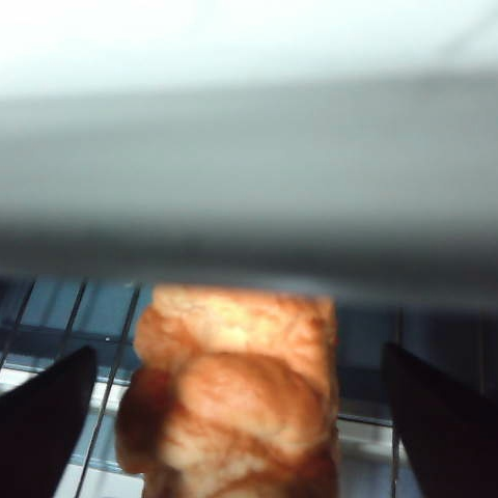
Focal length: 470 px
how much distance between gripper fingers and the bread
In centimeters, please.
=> approximately 2.7 cm
